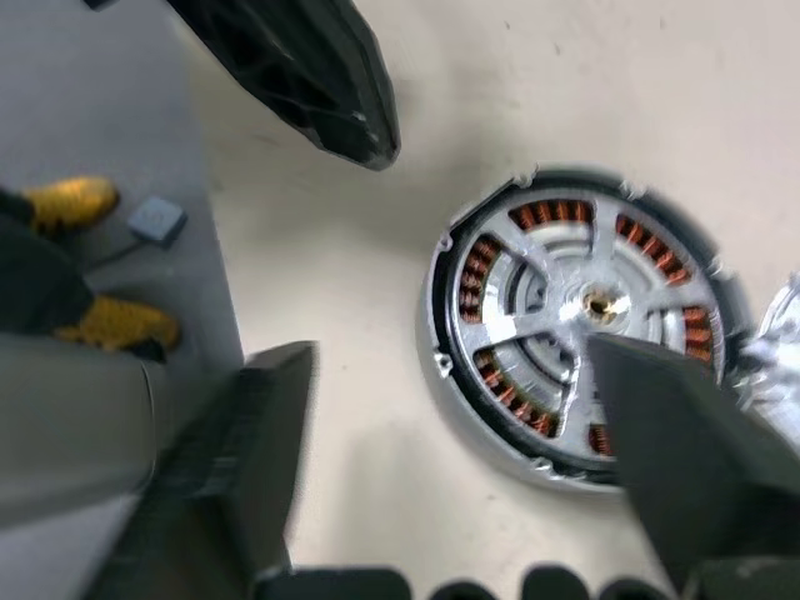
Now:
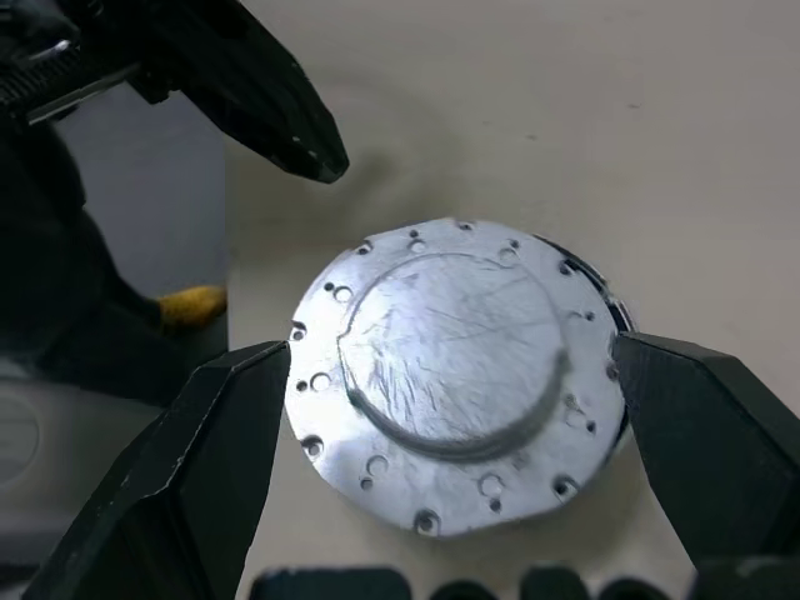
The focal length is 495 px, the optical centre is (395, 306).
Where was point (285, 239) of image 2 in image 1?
[287, 161]
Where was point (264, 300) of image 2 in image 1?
[274, 240]
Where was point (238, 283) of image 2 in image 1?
[236, 217]
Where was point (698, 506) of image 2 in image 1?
on the gripper
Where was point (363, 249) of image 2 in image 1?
moved
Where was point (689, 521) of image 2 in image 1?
on the gripper
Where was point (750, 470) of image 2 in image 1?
on the gripper
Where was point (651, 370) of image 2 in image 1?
on the gripper
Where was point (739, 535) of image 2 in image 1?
on the gripper
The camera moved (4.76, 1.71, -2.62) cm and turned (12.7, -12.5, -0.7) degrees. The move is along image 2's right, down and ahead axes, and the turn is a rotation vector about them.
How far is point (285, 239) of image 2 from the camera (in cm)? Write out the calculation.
Match in image 1: (287, 161)
Lens distortion: small
With the camera's turn undone = (287, 161) rotated by (-12.7, 12.5, 0.7) degrees = (400, 276)
Parallax in x = 400 - 285 = 115 px
Pixels from centre = 400 - 395 = 5 px
Depth = (focal length * move right - pixels from centre * move ahead) / parallax = (495 * 4.76 - 5 * (-2.62)) / 115 = (2356.2 - (-13.1)) / 115 = 2369.3 / 115 = 20.6 cm
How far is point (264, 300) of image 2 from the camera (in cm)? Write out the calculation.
Match in image 1: (274, 240)
Lens distortion: small
With the camera's turn undone = (274, 240) rotated by (-12.7, 12.5, 0.7) degrees = (385, 350)
Parallax in x = 385 - 264 = 121 px
Pixels from centre = 385 - 395 = -10 px
Depth = (focal length * move right - pixels from centre * move ahead) / parallax = (495 * 4.76 - (-10) * (-2.62)) / 121 = (2356.2 - 26.2) / 121 = 2330 / 121 = 19.3 cm
